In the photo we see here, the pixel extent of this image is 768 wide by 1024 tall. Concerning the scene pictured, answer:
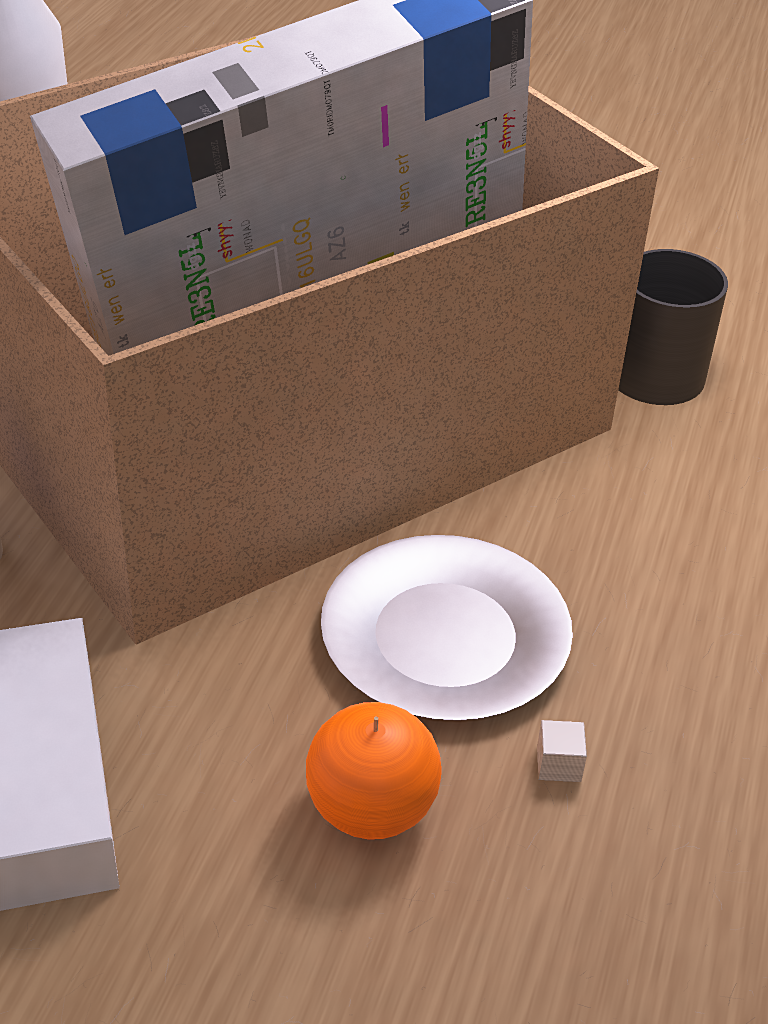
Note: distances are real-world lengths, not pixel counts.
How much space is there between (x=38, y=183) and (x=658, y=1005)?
2.231 ft

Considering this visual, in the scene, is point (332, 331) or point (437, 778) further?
point (332, 331)

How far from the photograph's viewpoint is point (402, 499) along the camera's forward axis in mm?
996

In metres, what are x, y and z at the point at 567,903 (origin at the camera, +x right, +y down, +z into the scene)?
(0.100, 0.213, 0.795)

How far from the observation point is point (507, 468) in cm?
104.8

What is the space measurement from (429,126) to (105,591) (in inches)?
13.94

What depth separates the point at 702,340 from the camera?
1.09 meters

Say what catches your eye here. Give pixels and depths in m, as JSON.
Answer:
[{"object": "box", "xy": [288, 159], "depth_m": 0.839}, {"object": "mug", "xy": [672, 330], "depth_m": 1.075}]

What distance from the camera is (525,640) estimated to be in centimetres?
92.7

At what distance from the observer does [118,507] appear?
0.84 metres

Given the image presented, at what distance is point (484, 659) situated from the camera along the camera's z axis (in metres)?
0.92

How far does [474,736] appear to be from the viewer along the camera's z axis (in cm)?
87.7

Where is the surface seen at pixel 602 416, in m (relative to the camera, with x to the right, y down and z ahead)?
(0.162, -0.071, 1.081)

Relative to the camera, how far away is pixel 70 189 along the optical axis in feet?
2.56

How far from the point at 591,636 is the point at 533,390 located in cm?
18.1

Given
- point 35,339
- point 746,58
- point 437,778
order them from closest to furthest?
point 437,778 < point 35,339 < point 746,58

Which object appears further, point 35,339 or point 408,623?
point 408,623

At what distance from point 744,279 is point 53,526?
635 mm
